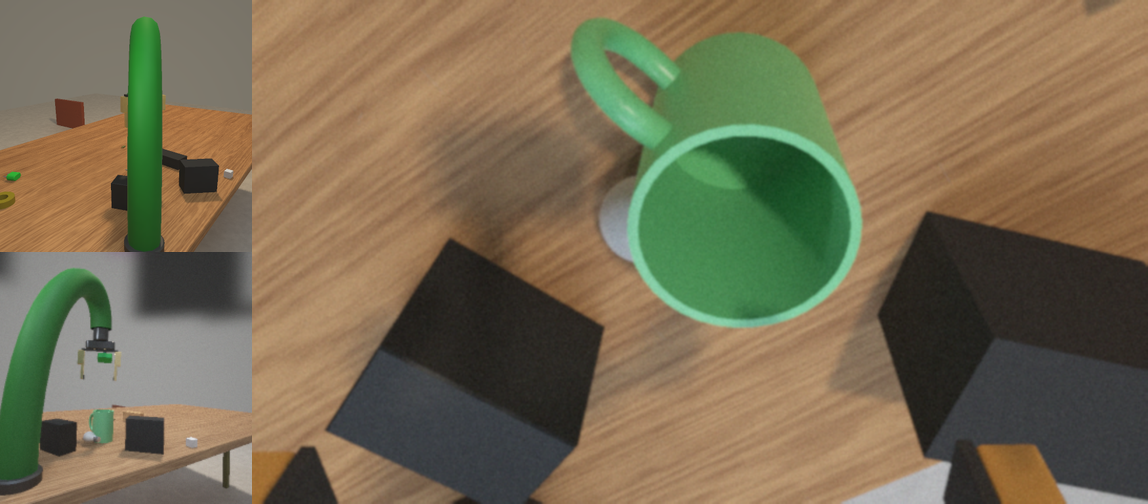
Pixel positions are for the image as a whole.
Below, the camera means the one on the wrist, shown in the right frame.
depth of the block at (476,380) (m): 0.265
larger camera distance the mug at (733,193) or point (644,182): mug at (733,193)
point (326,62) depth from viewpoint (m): 0.274
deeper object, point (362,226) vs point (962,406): point (362,226)
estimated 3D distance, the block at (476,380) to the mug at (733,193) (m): 0.127
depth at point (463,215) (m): 0.309
